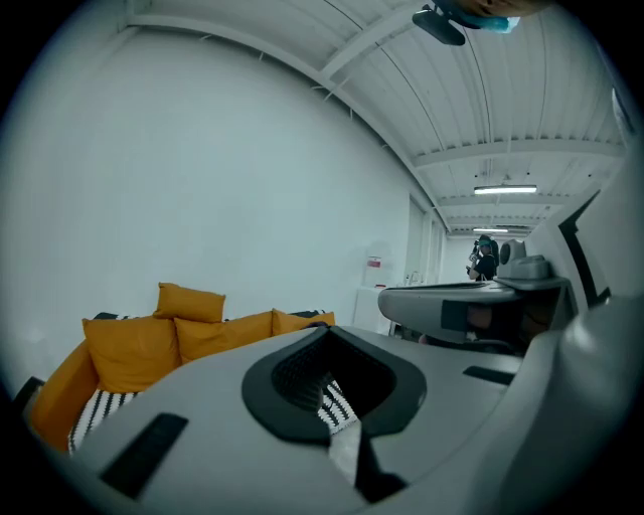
From pixel [199, 169], how far is pixel [234, 146], in feet? Just the number. 0.9
For pixel [309, 166] and pixel [199, 169], whose distance to the camera is larger? pixel [309, 166]
Quick one: depth of pixel [398, 245], in feet? Just the number. 6.8
Need depth of pixel [437, 158] from the camera. Give it in feet. Just the number. 5.7
Camera distance of pixel [360, 228], in feet? Just the number. 4.9
Does pixel [234, 146] fall at a range of less than 1 ft from the camera? Write 1 for yes and 0 for no. 0
Tell me the distance from the viewpoint to pixel [434, 225]. Give it in feet. Just the number. 12.2
